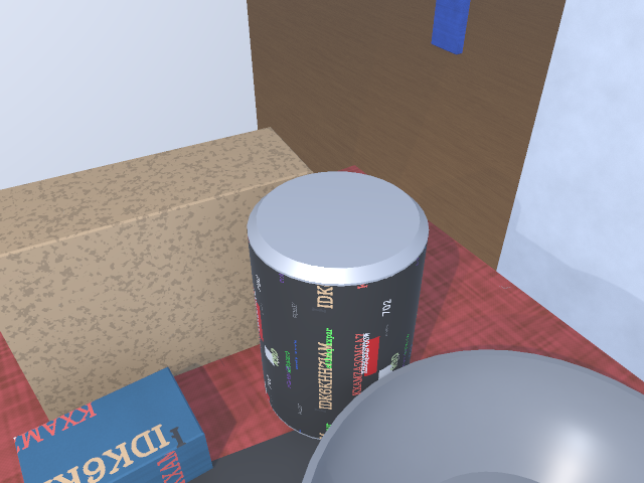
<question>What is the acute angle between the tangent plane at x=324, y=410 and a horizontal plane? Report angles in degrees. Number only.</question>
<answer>90</answer>
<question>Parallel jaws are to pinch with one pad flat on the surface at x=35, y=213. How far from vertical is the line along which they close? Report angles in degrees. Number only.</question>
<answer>0</answer>
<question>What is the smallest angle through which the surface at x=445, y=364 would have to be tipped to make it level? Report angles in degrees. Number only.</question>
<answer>81</answer>
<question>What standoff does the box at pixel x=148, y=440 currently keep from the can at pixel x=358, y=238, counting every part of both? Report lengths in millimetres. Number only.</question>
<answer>37</answer>
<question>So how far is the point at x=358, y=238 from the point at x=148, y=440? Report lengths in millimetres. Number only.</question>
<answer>124</answer>
